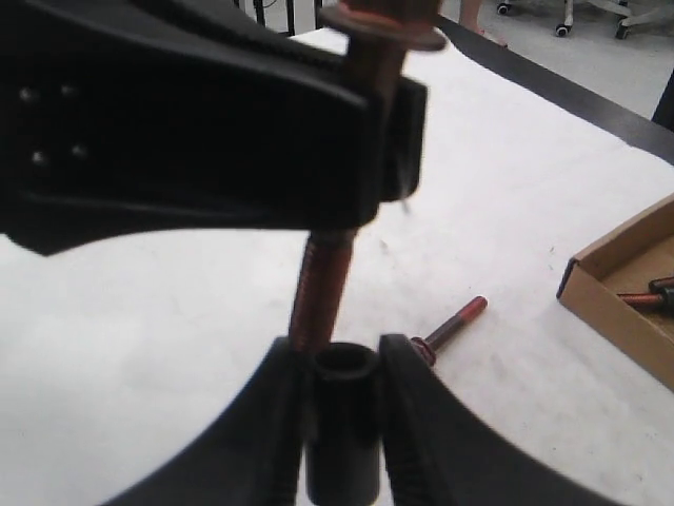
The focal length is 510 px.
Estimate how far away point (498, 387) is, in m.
0.317
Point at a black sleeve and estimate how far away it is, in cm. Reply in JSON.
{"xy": [342, 427], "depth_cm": 10.5}
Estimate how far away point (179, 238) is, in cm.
41.6
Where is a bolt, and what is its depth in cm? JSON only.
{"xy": [322, 285], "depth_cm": 10.1}
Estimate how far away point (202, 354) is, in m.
0.336
